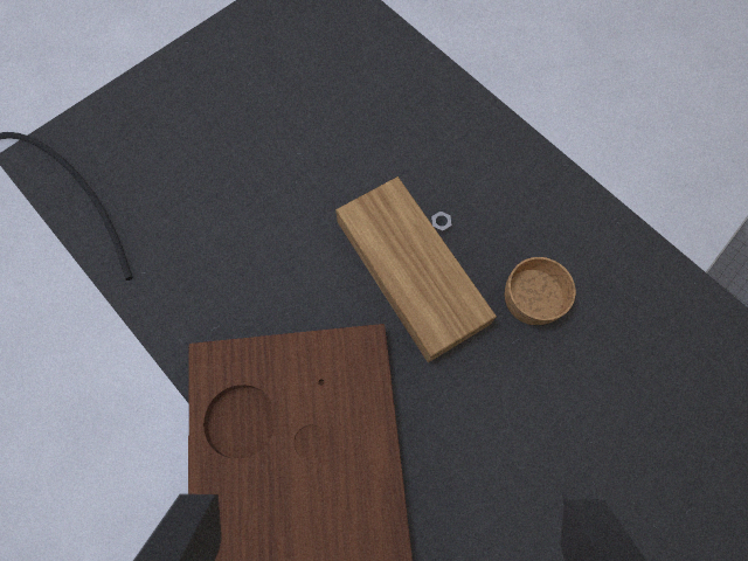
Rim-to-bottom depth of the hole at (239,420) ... 12 millimeters
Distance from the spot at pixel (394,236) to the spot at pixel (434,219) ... 46 millimeters
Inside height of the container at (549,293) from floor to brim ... 21 millimeters
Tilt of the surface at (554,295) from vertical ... 89°
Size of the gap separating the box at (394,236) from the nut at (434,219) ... 6 millimeters
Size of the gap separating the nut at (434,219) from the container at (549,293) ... 65 millimeters
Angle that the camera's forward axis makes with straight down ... 20°
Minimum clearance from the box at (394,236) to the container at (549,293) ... 18 millimeters
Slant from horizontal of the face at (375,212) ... 0°
